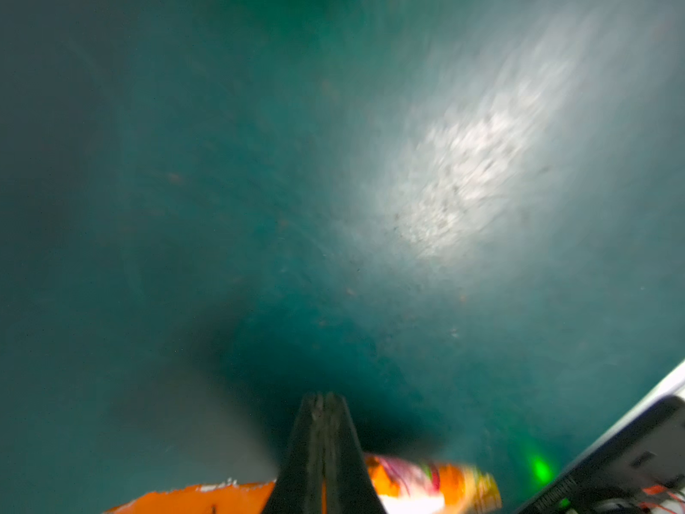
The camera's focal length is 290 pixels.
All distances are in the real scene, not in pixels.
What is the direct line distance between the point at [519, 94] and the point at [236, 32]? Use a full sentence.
The estimated distance from the point at [236, 32] to the point at [519, 94] is 114 millimetres.
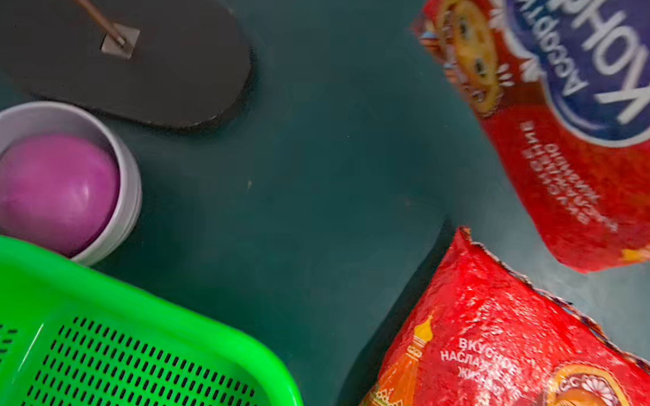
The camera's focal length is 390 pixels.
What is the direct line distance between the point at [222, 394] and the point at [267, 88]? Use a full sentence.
The estimated distance from the point at [267, 88] to the point at [222, 394] is 248 millimetres.
